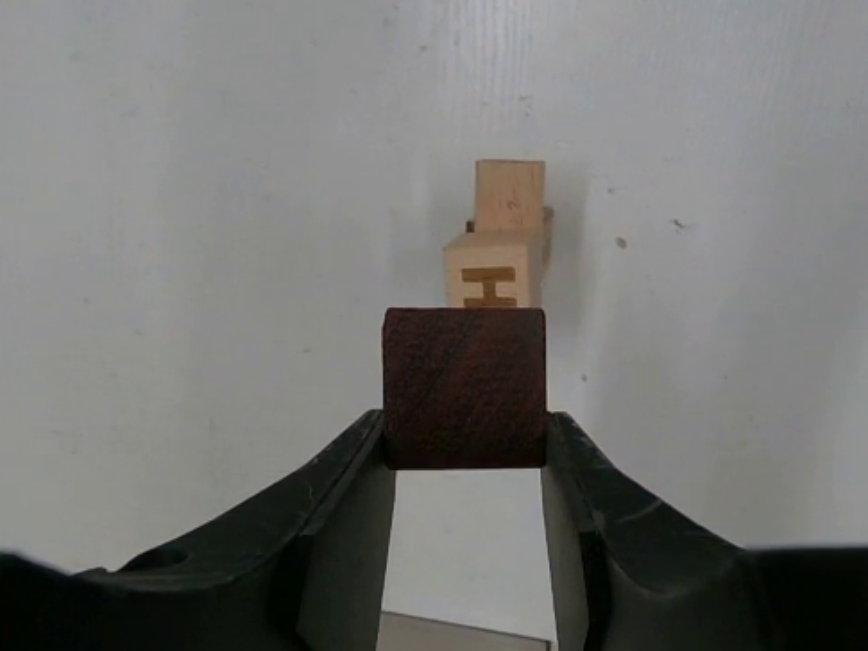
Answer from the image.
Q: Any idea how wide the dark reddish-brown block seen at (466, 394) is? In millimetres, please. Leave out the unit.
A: 29
